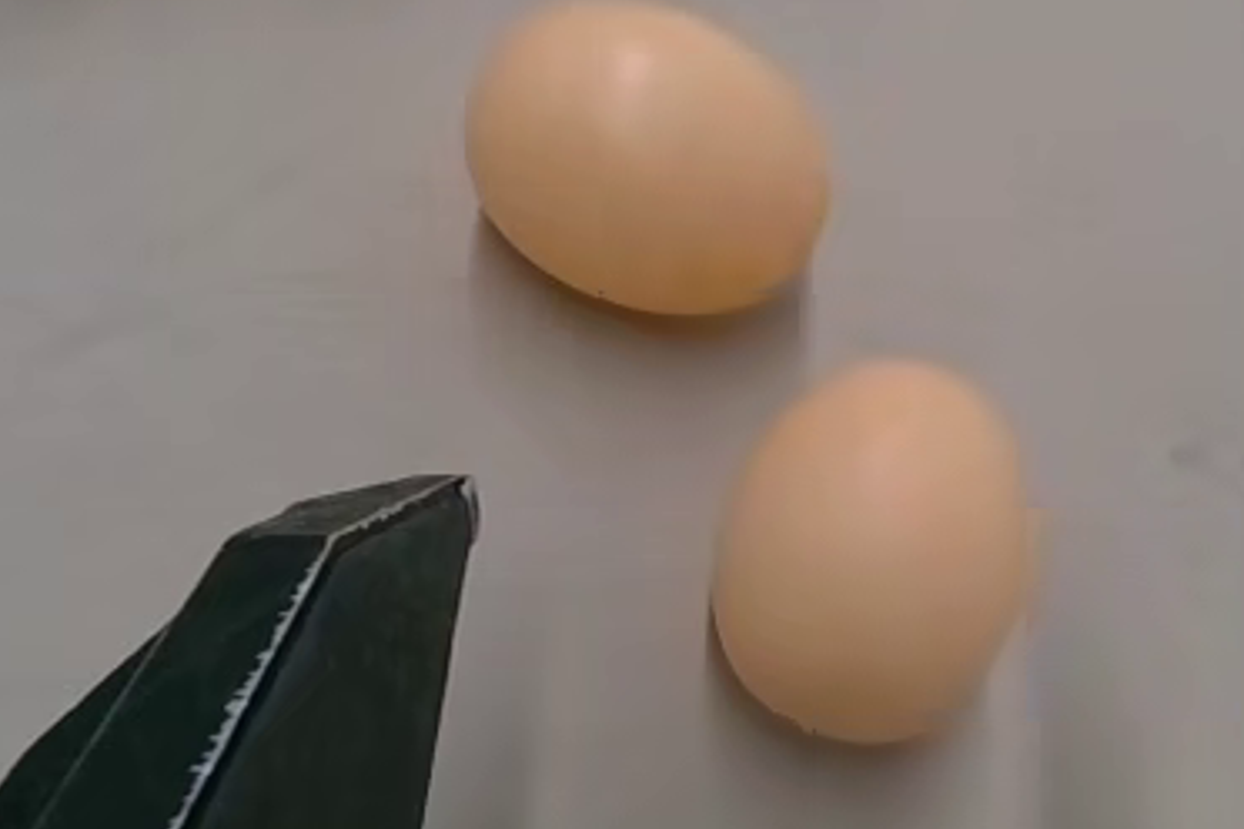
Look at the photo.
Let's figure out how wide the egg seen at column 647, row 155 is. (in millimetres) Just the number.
46
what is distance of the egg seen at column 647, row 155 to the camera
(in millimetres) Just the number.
153
